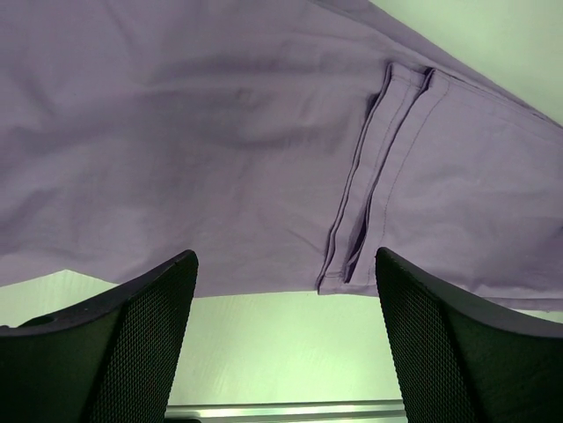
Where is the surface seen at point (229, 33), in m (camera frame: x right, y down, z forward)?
(-0.034, -0.106, 0.203)

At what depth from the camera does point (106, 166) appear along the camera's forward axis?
205 mm

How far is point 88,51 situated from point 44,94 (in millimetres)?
35

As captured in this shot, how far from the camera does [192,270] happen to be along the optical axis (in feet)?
0.464

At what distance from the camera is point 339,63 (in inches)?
9.06

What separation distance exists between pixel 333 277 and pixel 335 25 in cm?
17.4

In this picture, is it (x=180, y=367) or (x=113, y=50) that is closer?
(x=113, y=50)

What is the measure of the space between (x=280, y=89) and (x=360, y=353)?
0.280 meters

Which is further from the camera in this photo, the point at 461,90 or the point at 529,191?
the point at 529,191

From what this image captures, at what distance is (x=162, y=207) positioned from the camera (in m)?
0.214

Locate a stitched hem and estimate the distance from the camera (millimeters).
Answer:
[369, 177], 270 millimeters

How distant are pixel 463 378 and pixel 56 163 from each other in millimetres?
223

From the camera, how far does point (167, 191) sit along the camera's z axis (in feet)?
0.702

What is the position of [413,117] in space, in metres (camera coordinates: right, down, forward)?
(0.100, -0.075, 0.271)

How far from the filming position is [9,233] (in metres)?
0.205

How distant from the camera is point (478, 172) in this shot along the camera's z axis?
13.08 inches

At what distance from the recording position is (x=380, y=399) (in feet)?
1.306
